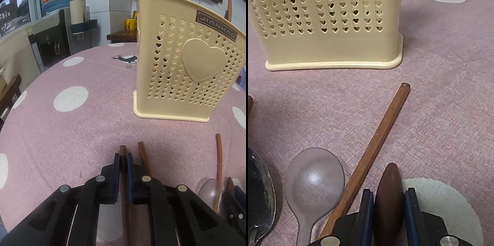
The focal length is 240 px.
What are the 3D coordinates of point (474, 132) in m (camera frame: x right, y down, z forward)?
(0.070, 0.006, 0.154)

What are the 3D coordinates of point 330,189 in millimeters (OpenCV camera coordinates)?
(-22, 35, 125)

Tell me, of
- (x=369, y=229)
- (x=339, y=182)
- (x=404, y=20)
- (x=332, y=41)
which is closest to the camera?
(x=369, y=229)

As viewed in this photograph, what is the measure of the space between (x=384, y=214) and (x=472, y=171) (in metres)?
0.061

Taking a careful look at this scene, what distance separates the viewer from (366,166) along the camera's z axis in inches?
5.50

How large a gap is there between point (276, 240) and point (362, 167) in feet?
0.216

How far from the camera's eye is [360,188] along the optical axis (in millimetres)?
135

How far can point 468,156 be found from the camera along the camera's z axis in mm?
143

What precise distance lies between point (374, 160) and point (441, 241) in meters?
0.077

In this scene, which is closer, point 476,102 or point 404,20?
point 476,102

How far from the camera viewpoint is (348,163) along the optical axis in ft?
0.481

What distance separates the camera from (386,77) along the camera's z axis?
19.7 cm

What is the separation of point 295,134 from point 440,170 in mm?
100

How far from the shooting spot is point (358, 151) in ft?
0.500

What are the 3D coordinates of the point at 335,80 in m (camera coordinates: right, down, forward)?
(-0.029, -0.036, 0.200)

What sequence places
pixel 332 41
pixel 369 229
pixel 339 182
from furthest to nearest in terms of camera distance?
pixel 332 41
pixel 339 182
pixel 369 229

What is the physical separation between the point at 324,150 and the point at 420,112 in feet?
0.240

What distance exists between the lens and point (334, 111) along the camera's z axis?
177 millimetres

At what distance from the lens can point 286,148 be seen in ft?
0.518

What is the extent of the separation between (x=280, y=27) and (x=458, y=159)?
0.173m

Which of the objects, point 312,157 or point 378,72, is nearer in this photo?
point 312,157

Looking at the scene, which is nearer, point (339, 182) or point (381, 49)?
point (339, 182)

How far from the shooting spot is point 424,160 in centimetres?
14.3
